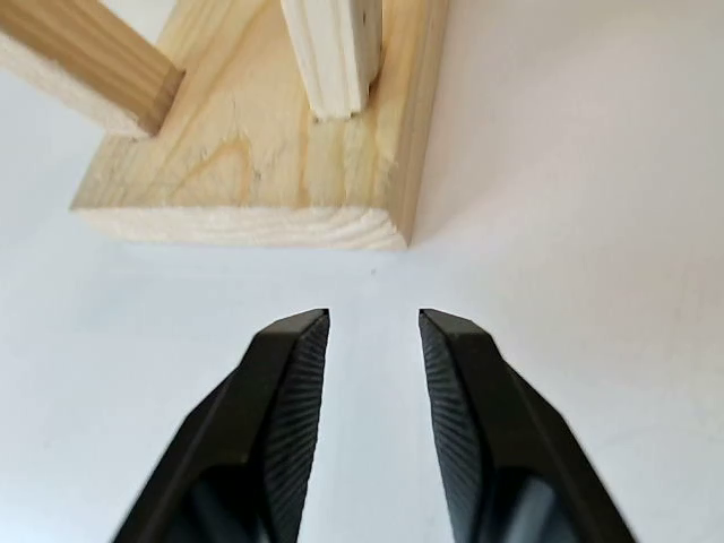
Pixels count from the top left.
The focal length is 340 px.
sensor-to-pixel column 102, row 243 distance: 18.0 centimeters
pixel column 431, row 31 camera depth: 15.1 centimeters
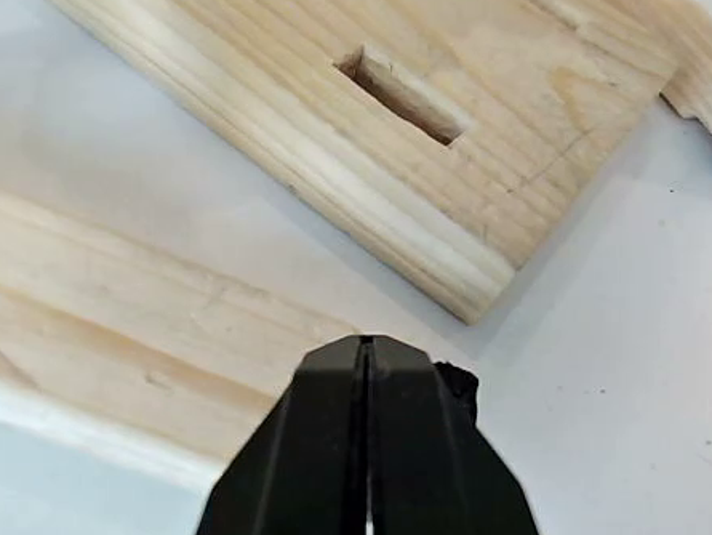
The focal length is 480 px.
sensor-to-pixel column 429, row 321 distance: 12.7 centimeters
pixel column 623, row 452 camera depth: 11.7 centimeters
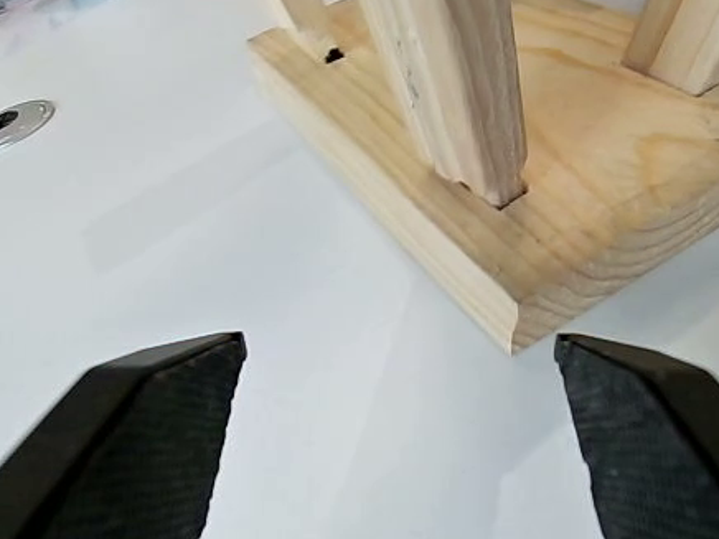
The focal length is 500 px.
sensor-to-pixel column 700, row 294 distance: 14.5 centimeters
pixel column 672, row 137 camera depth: 16.5 centimeters
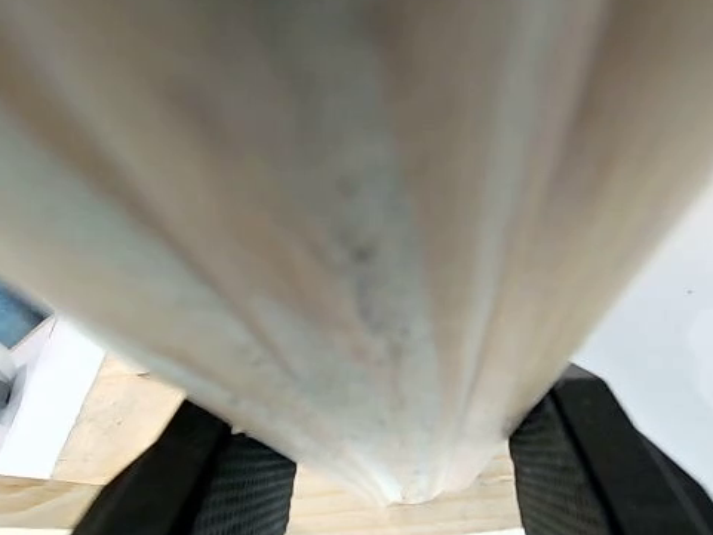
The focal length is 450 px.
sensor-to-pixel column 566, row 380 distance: 6.5 centimeters
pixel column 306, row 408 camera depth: 6.2 centimeters
